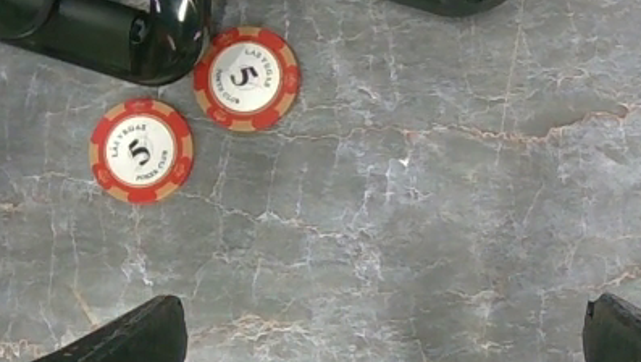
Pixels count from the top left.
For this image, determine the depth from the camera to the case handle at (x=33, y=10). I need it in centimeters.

26.2

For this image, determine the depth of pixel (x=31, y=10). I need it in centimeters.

26.2

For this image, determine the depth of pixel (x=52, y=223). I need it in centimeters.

27.5

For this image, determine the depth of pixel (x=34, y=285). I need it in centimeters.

27.3

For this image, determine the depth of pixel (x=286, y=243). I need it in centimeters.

26.1

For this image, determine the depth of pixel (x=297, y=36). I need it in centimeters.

27.1

